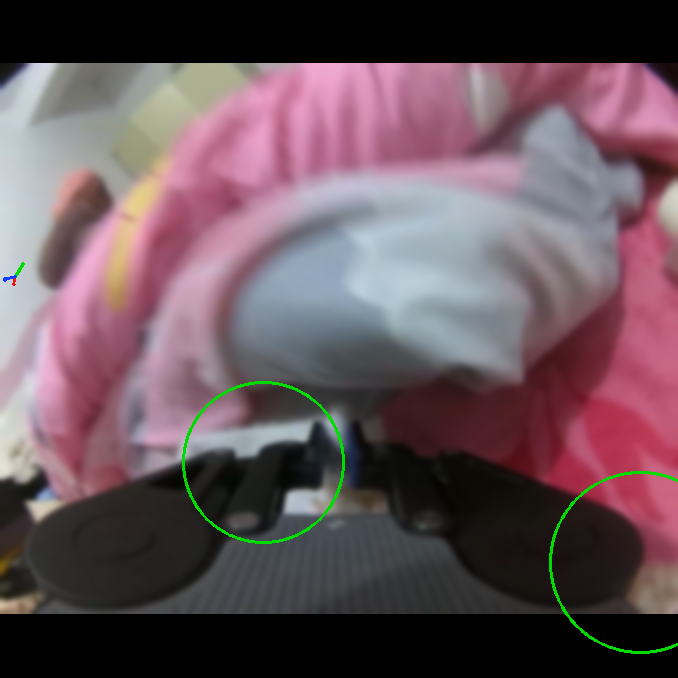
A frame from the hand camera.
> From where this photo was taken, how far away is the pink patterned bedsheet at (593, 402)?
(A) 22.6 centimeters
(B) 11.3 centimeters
B
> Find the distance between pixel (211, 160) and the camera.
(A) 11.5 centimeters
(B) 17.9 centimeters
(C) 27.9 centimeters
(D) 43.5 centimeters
B
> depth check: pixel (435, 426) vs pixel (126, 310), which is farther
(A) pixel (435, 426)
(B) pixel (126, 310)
B
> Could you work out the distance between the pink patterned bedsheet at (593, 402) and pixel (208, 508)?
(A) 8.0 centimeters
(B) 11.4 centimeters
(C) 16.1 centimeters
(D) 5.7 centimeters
C
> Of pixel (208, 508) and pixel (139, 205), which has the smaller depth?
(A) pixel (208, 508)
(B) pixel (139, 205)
A
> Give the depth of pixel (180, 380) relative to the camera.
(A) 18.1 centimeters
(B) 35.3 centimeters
A
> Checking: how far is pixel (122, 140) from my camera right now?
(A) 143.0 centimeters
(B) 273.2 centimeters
A
